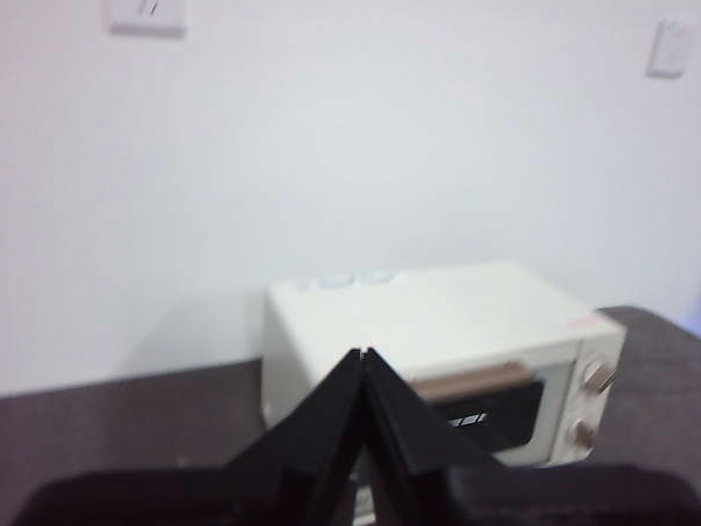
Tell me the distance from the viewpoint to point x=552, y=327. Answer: 57.7 cm
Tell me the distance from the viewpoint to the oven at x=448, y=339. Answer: 53.7 cm
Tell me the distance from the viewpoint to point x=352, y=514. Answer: 11.4 cm
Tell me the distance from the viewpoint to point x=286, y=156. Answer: 75.1 cm
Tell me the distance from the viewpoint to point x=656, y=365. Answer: 92.4 cm
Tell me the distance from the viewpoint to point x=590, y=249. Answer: 105.2 cm
